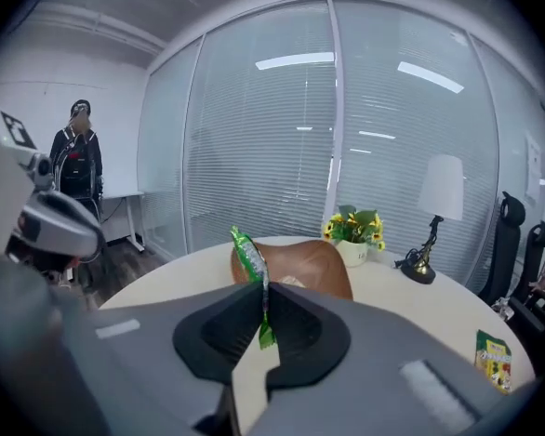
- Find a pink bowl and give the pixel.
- Not in frame.
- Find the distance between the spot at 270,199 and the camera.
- 77.8 centimeters.
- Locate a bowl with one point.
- 316,259
